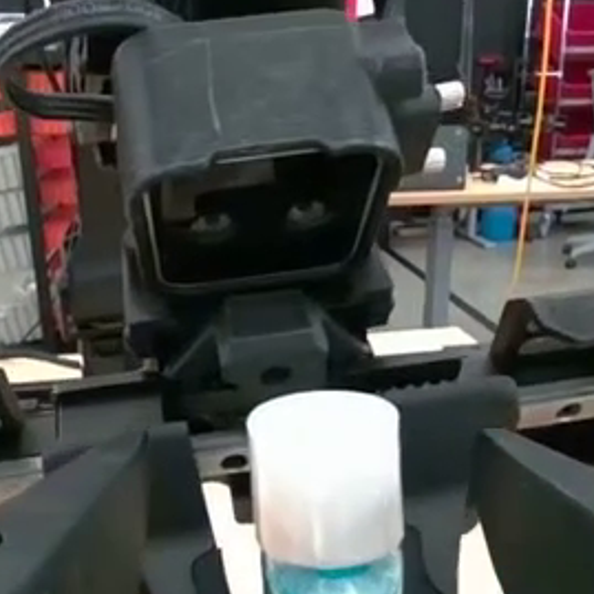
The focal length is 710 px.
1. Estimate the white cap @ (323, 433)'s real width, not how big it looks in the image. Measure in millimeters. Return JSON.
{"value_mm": 21}
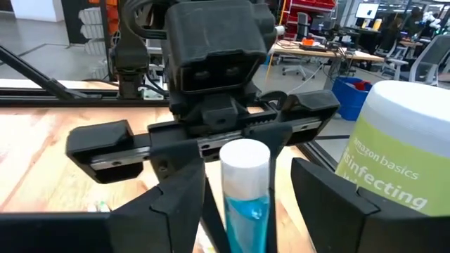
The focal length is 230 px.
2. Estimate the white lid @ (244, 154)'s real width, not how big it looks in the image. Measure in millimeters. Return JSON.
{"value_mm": 21}
